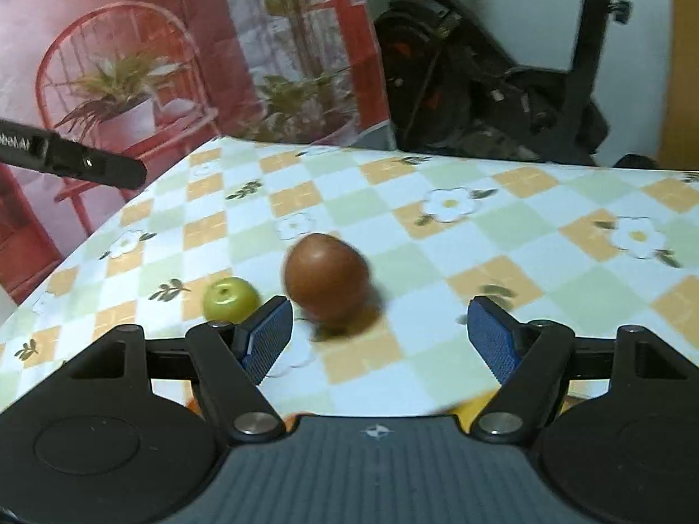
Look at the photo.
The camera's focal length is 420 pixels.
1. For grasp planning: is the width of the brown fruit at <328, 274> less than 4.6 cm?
no
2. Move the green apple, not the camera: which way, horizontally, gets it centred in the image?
right
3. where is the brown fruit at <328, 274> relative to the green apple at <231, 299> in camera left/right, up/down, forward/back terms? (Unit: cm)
right 7 cm, up 2 cm and back 1 cm
